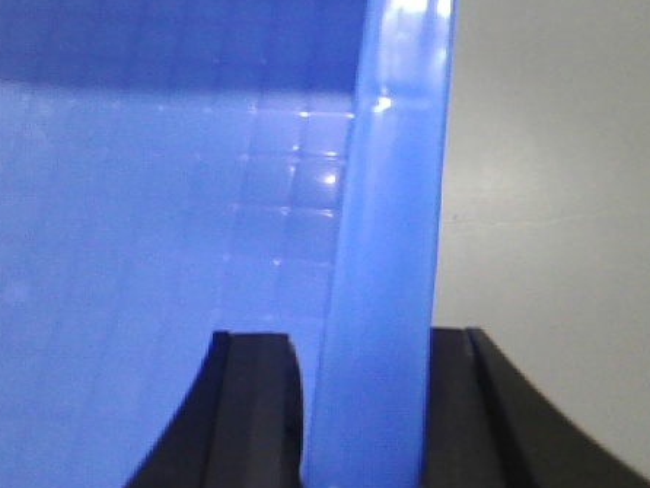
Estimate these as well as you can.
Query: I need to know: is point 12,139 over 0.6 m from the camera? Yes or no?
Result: No
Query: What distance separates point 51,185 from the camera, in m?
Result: About 0.296 m
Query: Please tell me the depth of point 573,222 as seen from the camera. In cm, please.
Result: About 106.2 cm
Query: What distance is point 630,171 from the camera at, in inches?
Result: About 41.8 in
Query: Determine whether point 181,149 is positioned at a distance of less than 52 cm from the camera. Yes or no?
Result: Yes
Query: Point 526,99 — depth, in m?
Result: About 1.095 m
